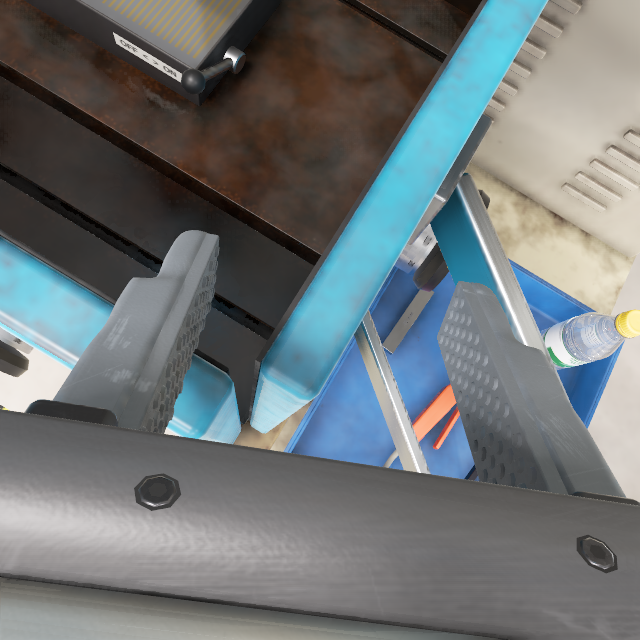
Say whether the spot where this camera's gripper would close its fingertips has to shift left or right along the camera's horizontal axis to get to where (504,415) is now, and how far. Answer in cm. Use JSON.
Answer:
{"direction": "right", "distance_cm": 3.3}

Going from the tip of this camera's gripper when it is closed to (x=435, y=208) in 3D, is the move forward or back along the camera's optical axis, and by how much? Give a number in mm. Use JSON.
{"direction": "forward", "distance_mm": 62}

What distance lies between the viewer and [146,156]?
50.5cm

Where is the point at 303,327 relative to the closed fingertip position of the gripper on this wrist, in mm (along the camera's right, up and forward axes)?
(-8, -11, -5)

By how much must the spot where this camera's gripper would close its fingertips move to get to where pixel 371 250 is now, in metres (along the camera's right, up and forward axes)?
(0.011, 0.011, 0.002)

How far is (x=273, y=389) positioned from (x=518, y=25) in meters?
0.144

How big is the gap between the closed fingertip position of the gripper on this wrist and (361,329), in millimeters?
263

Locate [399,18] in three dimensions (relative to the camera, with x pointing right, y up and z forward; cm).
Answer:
(8.2, 31.1, 56.0)

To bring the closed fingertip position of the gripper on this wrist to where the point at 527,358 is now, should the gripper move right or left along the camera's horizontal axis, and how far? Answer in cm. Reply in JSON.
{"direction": "right", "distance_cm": 4.2}

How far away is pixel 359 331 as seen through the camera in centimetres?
42.0

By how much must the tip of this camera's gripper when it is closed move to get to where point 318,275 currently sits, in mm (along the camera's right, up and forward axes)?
(-4, 4, 0)

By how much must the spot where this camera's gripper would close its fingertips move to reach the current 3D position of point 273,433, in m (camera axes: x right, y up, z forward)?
(-0.044, -0.107, 0.316)

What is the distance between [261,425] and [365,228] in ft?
0.759

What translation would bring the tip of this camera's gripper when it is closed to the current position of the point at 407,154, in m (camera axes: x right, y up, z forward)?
(0.022, 0.041, 0.011)

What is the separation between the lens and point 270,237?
1.651ft

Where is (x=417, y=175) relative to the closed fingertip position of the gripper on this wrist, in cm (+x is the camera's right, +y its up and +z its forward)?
(2.5, 3.4, 1.0)

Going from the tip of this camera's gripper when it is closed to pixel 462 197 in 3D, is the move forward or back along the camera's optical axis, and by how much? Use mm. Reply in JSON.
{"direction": "forward", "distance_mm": 65}

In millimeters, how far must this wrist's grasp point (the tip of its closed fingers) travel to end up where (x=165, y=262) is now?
48

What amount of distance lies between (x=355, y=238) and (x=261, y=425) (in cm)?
23.1

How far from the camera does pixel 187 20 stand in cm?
46.8
